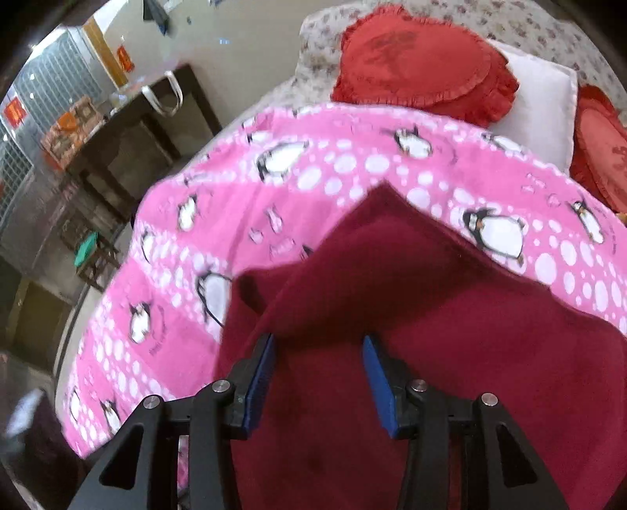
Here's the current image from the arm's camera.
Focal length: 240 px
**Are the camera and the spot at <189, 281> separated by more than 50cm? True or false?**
False.

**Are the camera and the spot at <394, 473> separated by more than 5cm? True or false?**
True.

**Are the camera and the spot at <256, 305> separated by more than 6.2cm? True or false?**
True.

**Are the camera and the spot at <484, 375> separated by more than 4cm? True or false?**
True.

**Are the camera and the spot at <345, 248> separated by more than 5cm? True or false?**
True.

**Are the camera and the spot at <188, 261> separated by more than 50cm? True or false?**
False.

